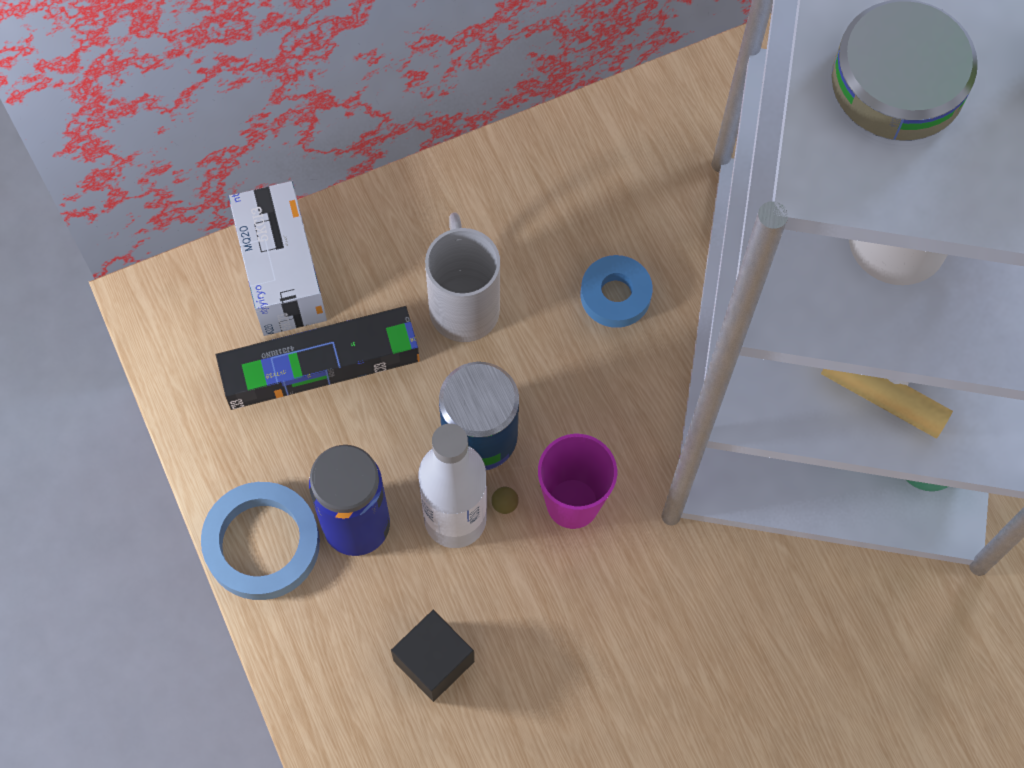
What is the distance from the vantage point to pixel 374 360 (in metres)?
1.70

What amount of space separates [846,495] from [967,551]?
0.407 ft

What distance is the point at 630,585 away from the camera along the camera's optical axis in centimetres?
165.5

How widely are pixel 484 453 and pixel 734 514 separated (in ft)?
0.81

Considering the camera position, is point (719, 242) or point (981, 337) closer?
point (981, 337)

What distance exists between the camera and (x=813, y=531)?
5.439ft

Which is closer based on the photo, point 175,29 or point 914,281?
point 914,281

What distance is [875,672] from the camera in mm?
1628

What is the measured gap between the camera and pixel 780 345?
49.86 inches

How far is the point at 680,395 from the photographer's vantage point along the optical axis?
5.654 ft

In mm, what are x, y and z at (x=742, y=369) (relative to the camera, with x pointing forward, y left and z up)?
(1487, -197, 12)

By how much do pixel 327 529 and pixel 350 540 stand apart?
24 mm

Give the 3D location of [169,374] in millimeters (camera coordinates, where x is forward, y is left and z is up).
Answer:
(1726, 339, 9)

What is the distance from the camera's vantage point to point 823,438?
146.6 centimetres

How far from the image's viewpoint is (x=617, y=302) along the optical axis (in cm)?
173.7

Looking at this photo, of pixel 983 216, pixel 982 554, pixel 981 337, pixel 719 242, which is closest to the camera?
pixel 983 216

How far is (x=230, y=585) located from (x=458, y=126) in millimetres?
812

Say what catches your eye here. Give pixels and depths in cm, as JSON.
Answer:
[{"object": "cube", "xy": [433, 655], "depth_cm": 157.5}]
